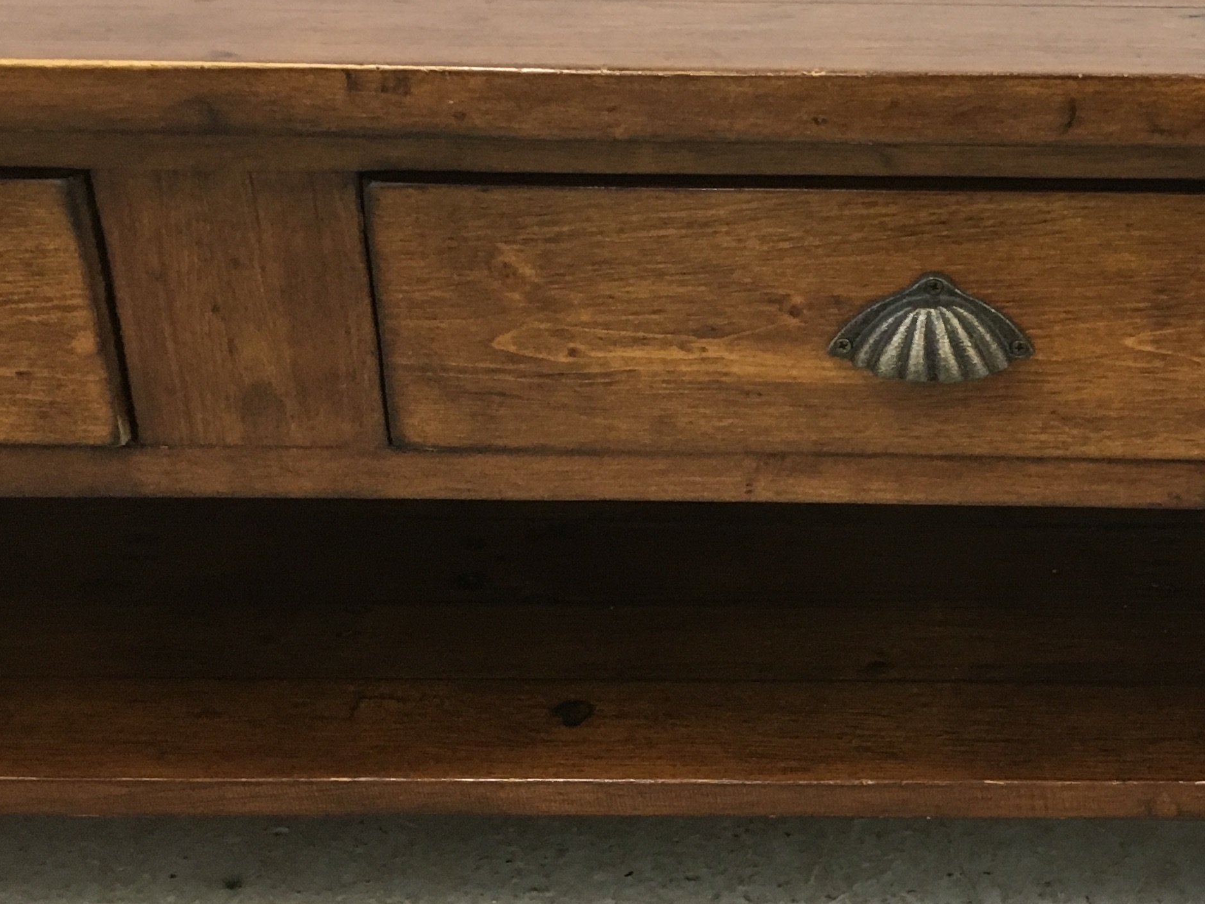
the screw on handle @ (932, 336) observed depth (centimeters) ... 129
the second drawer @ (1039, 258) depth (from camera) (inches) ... 51
